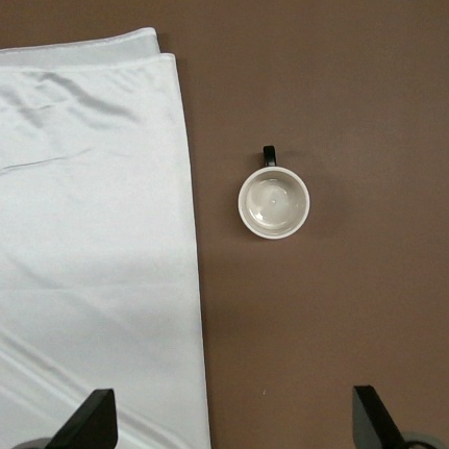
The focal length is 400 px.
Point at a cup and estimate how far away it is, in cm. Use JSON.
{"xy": [274, 198], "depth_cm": 61.2}
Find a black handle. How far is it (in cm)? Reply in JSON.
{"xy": [270, 151], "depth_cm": 56.2}
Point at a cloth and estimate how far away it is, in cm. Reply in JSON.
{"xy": [64, 280], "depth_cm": 63.4}
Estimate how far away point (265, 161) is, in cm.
57.2
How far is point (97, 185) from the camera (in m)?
0.62
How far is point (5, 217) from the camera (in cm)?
62.4
